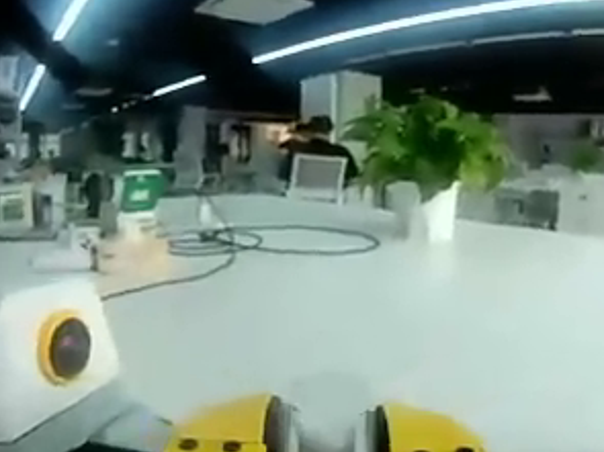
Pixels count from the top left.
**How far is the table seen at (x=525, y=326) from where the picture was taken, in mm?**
426

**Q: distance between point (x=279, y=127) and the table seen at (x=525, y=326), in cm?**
471.4

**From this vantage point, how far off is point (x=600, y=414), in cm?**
24.4

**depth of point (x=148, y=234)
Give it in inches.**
28.7

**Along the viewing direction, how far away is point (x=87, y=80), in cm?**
487.6

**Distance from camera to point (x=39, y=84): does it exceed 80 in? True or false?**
true

